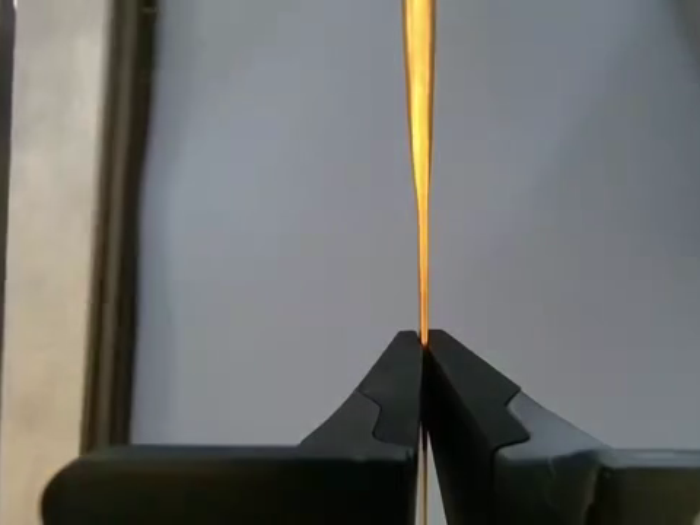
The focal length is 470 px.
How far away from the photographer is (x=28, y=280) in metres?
0.307

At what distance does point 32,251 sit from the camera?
0.305 meters

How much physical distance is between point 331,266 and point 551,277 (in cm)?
11.0

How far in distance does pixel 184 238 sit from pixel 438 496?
0.650ft

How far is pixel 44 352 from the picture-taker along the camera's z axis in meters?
0.302

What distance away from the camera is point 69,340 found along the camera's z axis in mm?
294

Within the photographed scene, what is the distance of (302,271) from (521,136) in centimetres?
13.0

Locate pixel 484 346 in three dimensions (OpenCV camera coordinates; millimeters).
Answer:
(66, 41, 227)

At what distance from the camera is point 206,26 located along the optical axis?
273 mm

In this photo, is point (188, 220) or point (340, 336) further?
point (188, 220)

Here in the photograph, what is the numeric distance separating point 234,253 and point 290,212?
41mm

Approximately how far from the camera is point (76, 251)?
29.2 cm

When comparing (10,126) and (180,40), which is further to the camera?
(10,126)

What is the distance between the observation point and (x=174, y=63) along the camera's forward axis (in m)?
0.279

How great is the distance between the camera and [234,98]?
0.268 meters

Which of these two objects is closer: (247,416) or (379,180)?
(379,180)

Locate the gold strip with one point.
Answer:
(417,161)

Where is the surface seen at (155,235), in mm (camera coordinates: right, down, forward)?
(-115, -16, 284)
